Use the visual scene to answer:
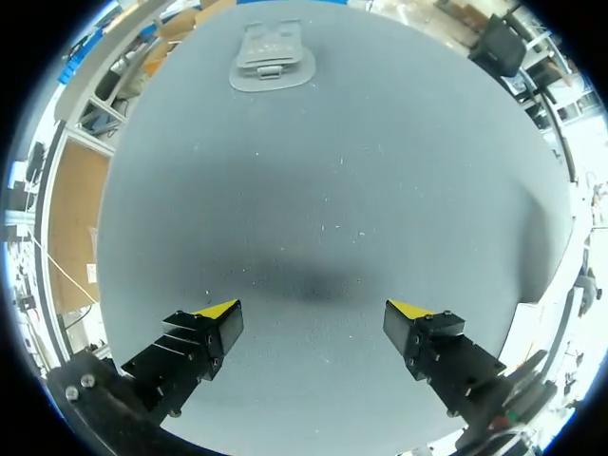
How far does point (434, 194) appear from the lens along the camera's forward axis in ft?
0.492

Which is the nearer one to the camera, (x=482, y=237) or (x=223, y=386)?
(x=223, y=386)

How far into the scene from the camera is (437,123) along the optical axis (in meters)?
0.154

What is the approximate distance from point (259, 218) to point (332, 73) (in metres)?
0.154

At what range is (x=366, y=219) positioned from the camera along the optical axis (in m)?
0.144

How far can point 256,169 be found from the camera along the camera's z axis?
13.9cm

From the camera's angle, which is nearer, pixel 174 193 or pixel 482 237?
pixel 174 193

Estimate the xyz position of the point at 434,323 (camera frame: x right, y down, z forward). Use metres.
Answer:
(0.050, 0.036, 0.065)

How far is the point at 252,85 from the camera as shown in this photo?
139 millimetres

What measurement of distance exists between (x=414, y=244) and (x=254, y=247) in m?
0.124

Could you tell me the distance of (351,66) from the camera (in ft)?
0.486

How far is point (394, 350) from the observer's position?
0.471 feet

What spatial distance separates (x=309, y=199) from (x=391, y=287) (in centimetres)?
9.2

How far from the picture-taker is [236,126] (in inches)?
5.42

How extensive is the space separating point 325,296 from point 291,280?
0.027 m

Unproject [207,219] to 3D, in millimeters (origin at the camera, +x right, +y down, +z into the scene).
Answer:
(-79, -11, 134)

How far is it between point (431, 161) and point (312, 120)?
11.2 centimetres

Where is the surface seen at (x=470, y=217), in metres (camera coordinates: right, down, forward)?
(0.157, -0.018, 0.153)

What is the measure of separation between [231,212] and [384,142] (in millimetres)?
134

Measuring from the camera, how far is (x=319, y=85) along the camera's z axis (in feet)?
0.474
